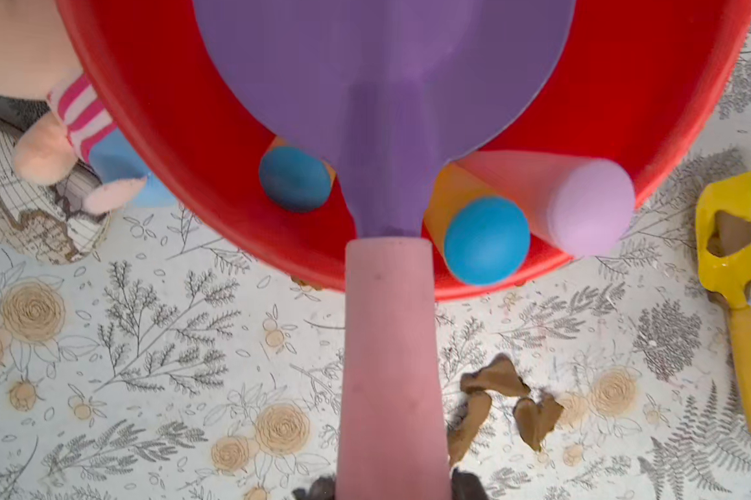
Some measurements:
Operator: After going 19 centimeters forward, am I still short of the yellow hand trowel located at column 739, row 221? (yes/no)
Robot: yes
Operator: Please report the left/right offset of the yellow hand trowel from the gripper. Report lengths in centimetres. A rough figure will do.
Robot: right 27
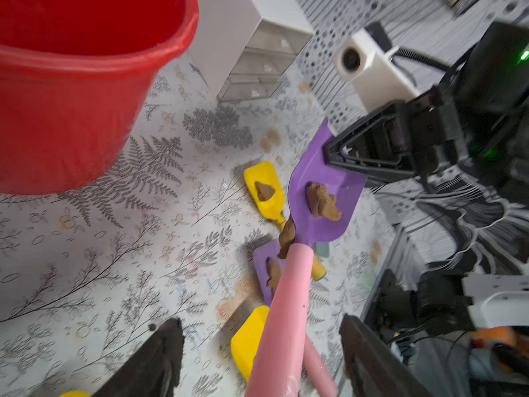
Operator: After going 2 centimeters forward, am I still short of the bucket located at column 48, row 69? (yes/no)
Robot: yes
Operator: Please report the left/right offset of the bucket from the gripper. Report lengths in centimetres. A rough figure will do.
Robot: left 8
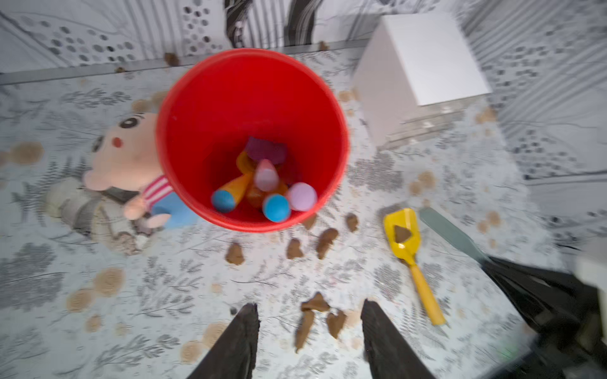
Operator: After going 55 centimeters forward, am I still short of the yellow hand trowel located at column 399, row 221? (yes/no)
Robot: no
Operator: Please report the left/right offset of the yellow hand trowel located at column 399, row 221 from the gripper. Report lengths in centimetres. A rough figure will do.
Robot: right 19
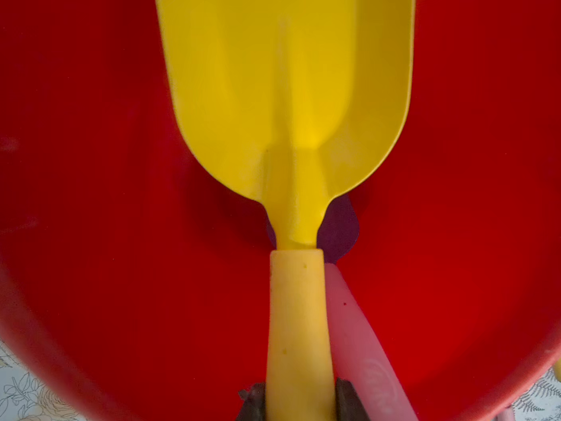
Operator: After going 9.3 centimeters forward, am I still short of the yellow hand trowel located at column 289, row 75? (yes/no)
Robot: no
